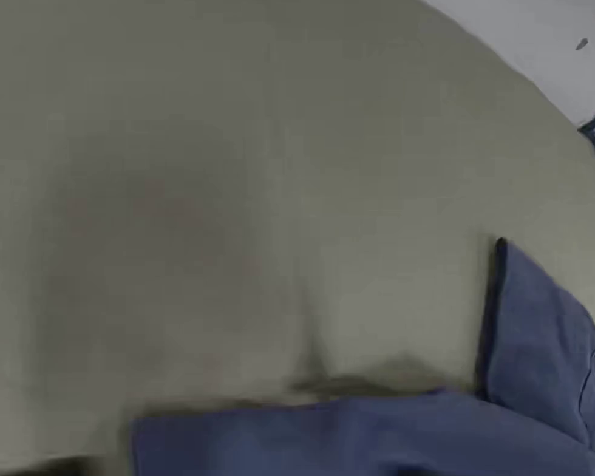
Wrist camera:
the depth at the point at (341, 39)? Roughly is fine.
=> Somewhere near 32 centimeters.
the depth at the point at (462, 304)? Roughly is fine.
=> Somewhere near 22 centimeters.
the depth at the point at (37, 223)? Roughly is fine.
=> Somewhere near 14 centimeters.
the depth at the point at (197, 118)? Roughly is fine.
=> Somewhere near 20 centimeters.
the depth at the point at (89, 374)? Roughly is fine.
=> Somewhere near 12 centimeters.
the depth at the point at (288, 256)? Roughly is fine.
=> Somewhere near 18 centimeters.
